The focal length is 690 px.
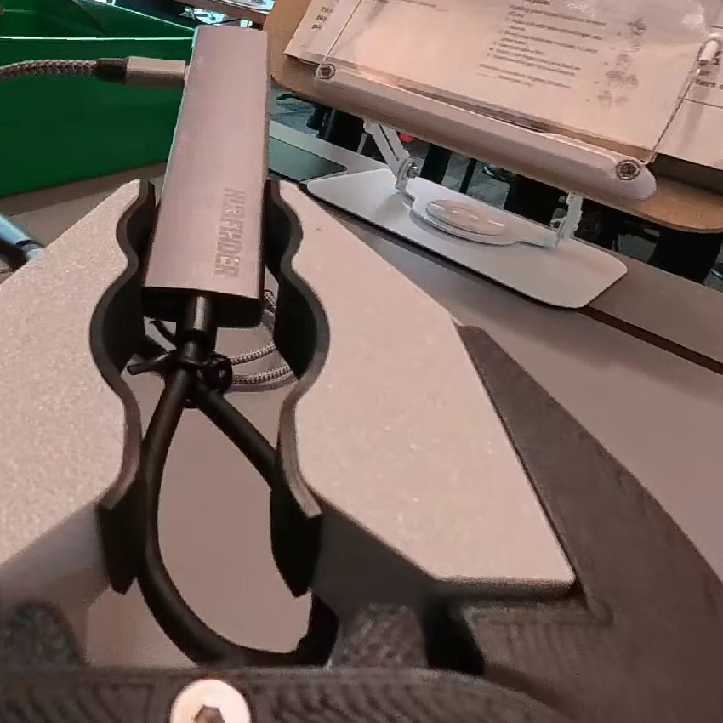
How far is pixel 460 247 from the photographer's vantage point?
529 millimetres

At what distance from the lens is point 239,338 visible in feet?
1.09

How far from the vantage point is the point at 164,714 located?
0.05 metres

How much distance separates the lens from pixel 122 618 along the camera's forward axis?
0.630 feet

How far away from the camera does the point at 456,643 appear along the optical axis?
0.07 m

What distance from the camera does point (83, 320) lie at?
3.47 inches

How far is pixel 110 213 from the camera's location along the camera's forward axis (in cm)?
10.8
